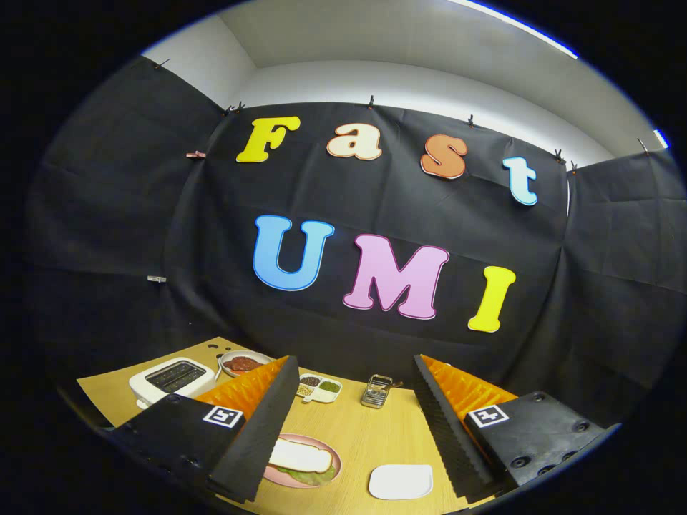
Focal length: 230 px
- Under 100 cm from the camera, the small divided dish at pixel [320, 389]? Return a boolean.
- True
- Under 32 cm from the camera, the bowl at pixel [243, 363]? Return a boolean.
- False
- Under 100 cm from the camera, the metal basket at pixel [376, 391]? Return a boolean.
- True
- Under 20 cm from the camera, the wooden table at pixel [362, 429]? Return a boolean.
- False
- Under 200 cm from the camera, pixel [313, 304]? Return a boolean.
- True
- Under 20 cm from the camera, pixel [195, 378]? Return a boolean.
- False
